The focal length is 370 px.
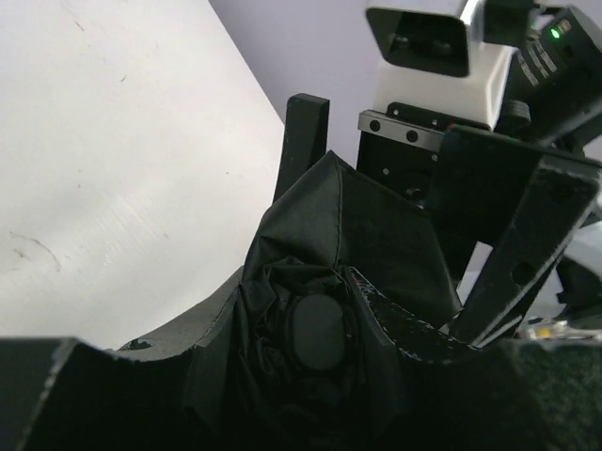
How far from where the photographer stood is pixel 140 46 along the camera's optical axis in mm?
471

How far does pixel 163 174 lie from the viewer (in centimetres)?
43.7

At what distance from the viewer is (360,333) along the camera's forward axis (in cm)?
9.8

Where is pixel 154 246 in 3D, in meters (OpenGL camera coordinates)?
(-0.161, -0.017, -0.398)

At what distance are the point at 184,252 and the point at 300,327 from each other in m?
0.348

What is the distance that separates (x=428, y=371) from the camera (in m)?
0.045

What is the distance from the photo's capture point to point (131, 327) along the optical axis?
13.80 inches

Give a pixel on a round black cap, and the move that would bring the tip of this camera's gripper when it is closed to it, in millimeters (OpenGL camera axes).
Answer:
(315, 329), offset (5, -11, 42)

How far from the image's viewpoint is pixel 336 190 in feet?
0.451

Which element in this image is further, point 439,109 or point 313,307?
point 439,109

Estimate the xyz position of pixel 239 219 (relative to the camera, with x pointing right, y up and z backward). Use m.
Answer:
(-0.090, 0.017, -0.519)

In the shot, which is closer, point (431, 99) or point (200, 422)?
point (200, 422)

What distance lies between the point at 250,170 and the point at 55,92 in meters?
0.272

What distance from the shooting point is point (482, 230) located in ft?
0.528

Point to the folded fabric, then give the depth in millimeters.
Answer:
[357,226], 141 millimeters

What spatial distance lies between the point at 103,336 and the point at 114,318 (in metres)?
0.018

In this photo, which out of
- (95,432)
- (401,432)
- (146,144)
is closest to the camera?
(95,432)

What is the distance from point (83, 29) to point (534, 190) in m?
0.481

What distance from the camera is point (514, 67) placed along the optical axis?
8.57 inches
